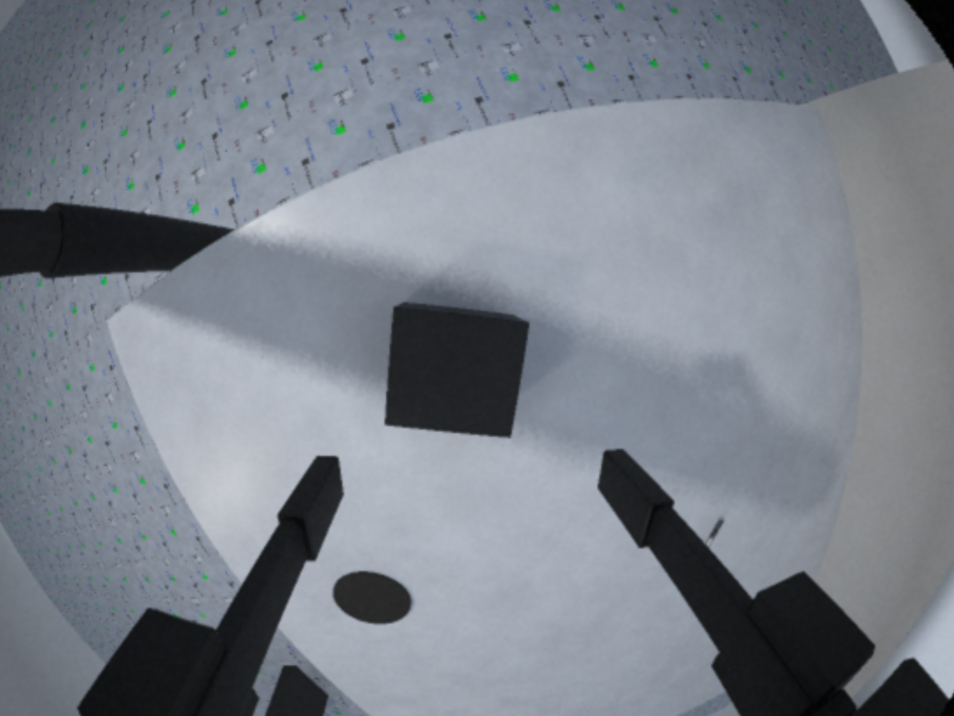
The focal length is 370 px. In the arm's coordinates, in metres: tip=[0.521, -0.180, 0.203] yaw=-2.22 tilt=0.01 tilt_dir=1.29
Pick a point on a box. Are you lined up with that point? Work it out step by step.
Box: pixel (455, 369)
Spot straight below the gripper: (460, 383)
Offset right in the image ≈ -0.003 m
Offset up in the image ≈ 0.009 m
Image right, in the arm's axes = (cos(yaw), sin(yaw)) = (cos(-2.22), sin(-2.22)) = (-0.605, -0.797)
Image up, in the arm's axes = (-sin(yaw), cos(yaw)) = (0.797, -0.605)
Move = offset right * image right + offset up * image up = -0.003 * (-0.605, -0.797) + 0.009 * (0.797, -0.605) = (0.009, -0.003) m
Goal = tip + move = (0.521, -0.180) + (0.009, -0.003) = (0.530, -0.183) m
Length of the move = sqrt(0.009^2 + (-0.003)^2) = 0.009 m
Lined up (within 0.02 m)? 0.009 < 0.02, so yes
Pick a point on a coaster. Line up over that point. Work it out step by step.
Coaster: pixel (371, 598)
Spot straight below the gripper: (460, 383)
Offset right in the image ≈ -0.091 m
Offset up in the image ≈ -0.254 m
Image right, in the arm's axes = (cos(yaw), sin(yaw)) = (cos(-2.22), sin(-2.22)) = (-0.605, -0.797)
Image up, in the arm's axes = (-sin(yaw), cos(yaw)) = (0.797, -0.605)
Move = offset right * image right + offset up * image up = -0.091 * (-0.605, -0.797) + (-0.254) * (0.797, -0.605) = (-0.147, 0.226) m
Goal = tip + move = (0.521, -0.180) + (-0.147, 0.226) = (0.374, 0.046) m
Length of the move = sqrt((-0.147)^2 + 0.226^2) = 0.270 m
Already lined up (within 0.02 m)? 0.270 >= 0.02, so no
